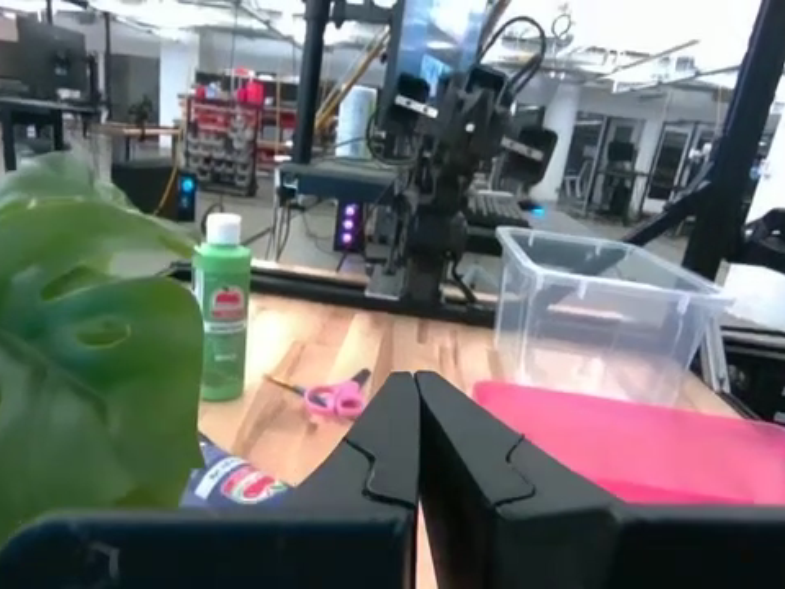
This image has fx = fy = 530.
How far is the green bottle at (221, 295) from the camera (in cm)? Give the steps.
True size ≈ 16.8 cm
Opposite edges: (221, 213), (221, 401)
Apparent size = 401 − 213 = 188 px
Depth = focal length × true size ÷ apparent size = 530 × 16.8 ÷ 188 = 47.4 cm
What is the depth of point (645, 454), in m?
0.425
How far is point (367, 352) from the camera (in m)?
0.626
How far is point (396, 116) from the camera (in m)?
0.577
